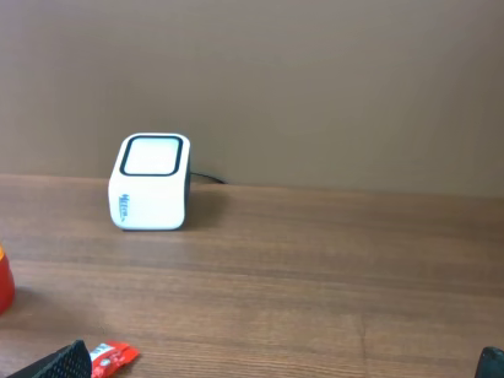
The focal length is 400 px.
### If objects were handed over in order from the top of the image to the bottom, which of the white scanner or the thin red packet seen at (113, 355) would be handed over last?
the thin red packet

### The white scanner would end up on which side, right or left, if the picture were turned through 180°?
right

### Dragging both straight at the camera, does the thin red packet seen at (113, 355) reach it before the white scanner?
yes

